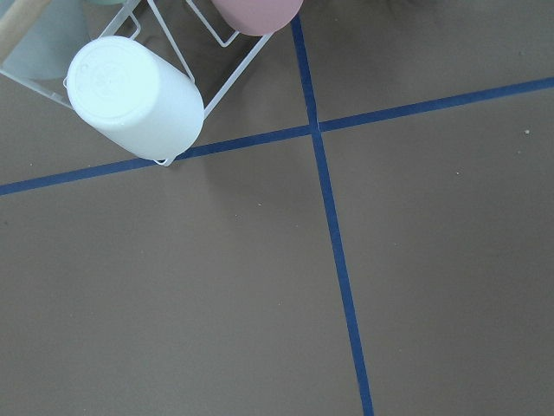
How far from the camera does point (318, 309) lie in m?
0.39

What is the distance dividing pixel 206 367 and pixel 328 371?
0.388ft

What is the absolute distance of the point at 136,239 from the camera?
1.305 feet

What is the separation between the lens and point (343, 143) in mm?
386

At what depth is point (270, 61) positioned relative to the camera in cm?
39.1

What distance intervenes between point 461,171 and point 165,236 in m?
0.29

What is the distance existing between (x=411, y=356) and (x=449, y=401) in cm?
5.5

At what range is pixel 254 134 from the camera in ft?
1.28

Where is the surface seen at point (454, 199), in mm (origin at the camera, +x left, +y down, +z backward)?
(-167, -10, -380)

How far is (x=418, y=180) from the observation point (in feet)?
1.25

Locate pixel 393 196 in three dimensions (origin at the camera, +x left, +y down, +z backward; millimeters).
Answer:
(-110, -13, -383)

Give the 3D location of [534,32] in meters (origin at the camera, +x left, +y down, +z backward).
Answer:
(-0.242, -0.167, -0.376)

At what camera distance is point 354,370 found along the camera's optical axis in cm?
38.5

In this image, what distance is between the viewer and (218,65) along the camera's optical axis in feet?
1.29

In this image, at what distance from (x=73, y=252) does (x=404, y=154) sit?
1.111ft

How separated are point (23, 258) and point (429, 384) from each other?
16.41 inches

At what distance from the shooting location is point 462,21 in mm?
380

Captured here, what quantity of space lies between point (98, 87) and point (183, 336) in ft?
0.83
